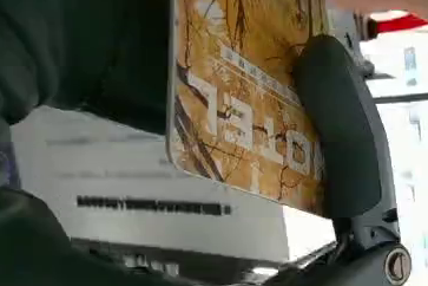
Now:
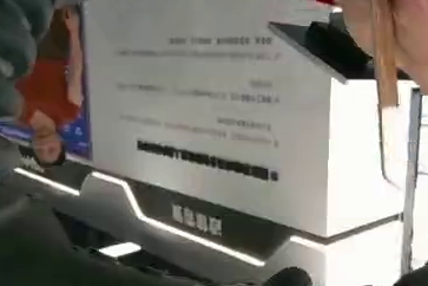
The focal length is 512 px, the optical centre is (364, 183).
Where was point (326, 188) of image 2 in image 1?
[281, 213]
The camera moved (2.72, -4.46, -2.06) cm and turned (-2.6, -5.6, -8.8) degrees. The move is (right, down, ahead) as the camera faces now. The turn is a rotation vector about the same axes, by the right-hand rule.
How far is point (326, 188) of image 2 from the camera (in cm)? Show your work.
In image 1: (281, 213)
Lens distortion: small
Without the rotation = (281, 213) rotated by (2.6, 5.6, 8.8) degrees = (330, 181)
Disparity in y = 181 − 188 = -7 px, too small to triangulate
Estimated depth ≈ 311.1 cm
